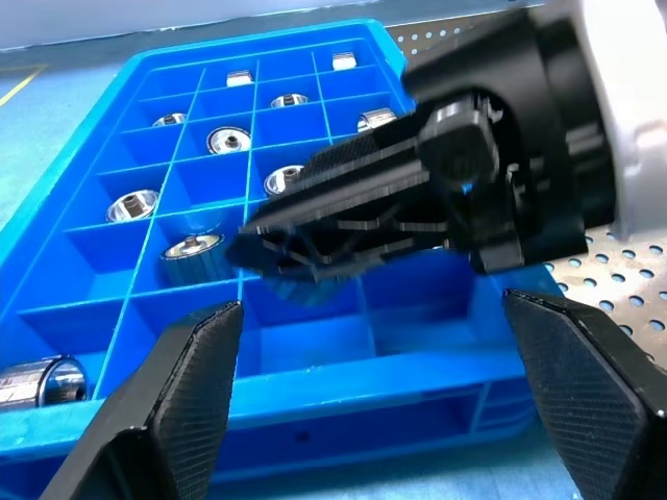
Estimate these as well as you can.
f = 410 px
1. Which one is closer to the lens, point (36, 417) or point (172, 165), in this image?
point (36, 417)
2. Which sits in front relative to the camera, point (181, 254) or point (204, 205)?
Closer: point (181, 254)
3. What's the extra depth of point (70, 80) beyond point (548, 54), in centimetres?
Close to 41.8 cm.
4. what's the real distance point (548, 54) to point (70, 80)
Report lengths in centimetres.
My estimate is 58.3 cm.
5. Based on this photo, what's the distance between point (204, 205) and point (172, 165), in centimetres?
Roughly 3.4 cm.
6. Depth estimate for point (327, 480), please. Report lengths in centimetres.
Estimated at 15.9 cm.
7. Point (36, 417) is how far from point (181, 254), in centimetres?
Roughly 9.9 cm.
